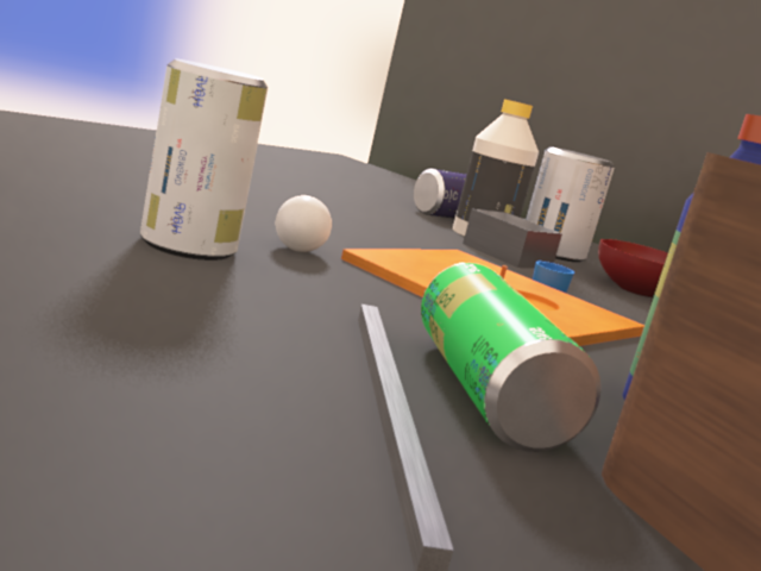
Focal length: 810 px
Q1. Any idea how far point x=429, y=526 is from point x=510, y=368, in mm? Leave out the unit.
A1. 101

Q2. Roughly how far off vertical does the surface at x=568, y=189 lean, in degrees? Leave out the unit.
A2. 0

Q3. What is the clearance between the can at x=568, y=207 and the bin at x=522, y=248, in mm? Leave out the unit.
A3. 38

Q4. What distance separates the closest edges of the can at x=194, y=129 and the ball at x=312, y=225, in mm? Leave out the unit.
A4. 40

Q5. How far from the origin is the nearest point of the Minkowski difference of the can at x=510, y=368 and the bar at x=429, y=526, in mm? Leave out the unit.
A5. 23

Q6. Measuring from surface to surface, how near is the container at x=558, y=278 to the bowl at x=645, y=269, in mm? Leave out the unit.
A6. 73

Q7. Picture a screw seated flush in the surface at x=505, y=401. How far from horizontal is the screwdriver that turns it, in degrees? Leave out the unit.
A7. 0

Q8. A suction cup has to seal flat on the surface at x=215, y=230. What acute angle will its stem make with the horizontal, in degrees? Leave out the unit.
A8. 0

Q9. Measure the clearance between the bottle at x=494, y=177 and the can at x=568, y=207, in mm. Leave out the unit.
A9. 7

